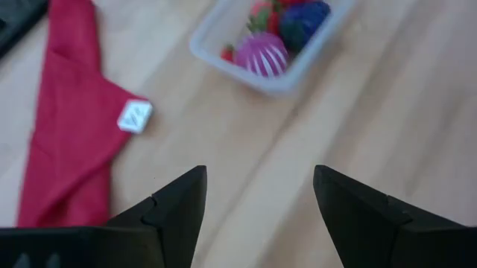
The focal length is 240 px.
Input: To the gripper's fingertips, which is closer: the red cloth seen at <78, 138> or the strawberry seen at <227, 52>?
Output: strawberry
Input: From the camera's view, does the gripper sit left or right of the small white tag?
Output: right
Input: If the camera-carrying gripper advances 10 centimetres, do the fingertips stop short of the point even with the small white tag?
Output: yes
